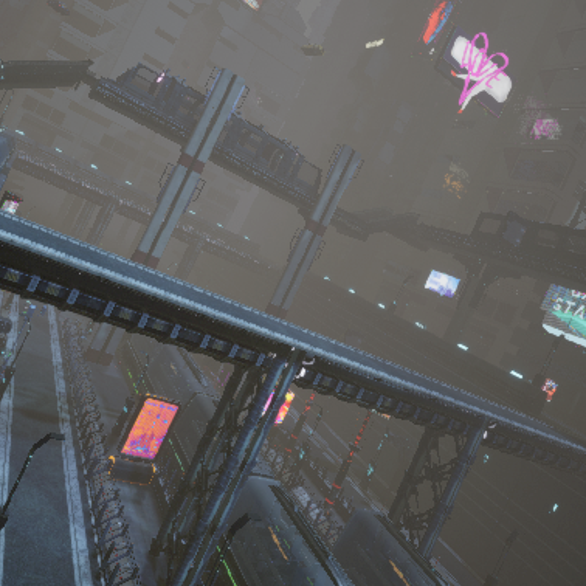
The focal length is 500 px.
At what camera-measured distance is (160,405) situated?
3533 cm

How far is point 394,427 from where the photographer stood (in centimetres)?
5080

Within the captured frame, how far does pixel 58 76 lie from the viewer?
34.9 m

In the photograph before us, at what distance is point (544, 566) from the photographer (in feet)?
124

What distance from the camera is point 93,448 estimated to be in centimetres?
2839

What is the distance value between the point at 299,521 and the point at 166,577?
263 inches

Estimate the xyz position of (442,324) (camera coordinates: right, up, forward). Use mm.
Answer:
(19517, -3555, 68776)

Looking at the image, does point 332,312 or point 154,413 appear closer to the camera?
point 154,413

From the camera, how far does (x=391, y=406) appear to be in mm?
25804

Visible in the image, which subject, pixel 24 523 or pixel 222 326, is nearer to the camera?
pixel 222 326

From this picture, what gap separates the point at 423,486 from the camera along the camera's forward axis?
46685 mm

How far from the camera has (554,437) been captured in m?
33.2

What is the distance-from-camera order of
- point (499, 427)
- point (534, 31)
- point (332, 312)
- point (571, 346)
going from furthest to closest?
point (534, 31) → point (332, 312) → point (571, 346) → point (499, 427)

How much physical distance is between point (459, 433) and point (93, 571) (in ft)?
62.3

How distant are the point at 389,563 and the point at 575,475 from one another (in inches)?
706

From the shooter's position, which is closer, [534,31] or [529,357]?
[529,357]

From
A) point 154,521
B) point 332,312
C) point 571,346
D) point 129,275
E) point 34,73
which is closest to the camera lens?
point 129,275

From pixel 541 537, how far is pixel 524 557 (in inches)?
75.7

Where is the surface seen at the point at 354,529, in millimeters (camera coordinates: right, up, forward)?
(3080, -12220, 28968)

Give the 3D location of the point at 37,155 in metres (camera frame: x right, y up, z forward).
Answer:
(-38.40, 20.72, 69.62)

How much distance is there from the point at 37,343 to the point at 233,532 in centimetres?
2740

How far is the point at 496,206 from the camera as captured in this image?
2687 inches

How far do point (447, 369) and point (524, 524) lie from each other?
1291 cm
